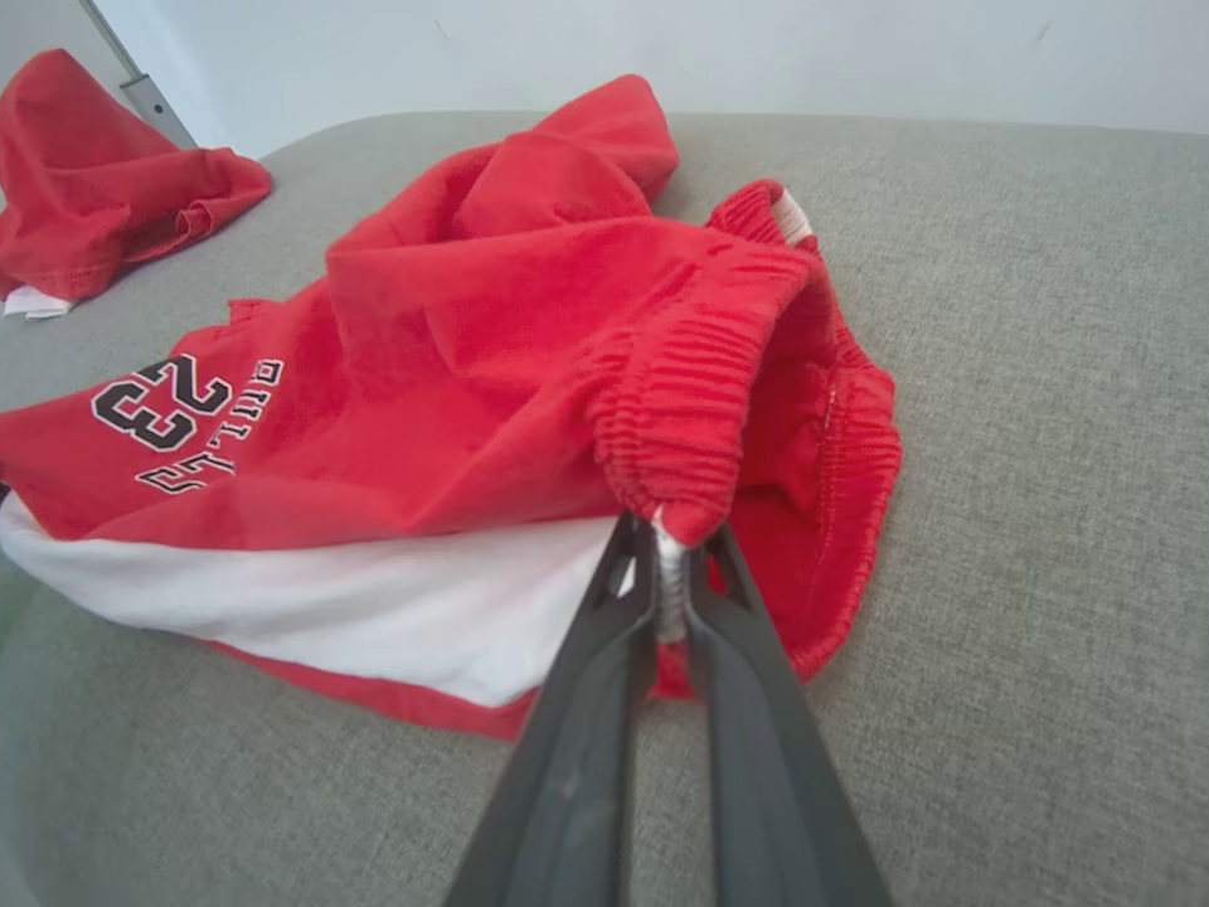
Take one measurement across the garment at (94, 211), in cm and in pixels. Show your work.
Actual size: about 13.6 cm
Endpoints: (32, 317), (146, 123)
Size in the image = sqrt((146 - 32)^2 + (317 - 123)^2) = 225 px
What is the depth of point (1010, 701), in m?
0.120
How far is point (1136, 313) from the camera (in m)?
0.178
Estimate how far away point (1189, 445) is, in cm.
14.7
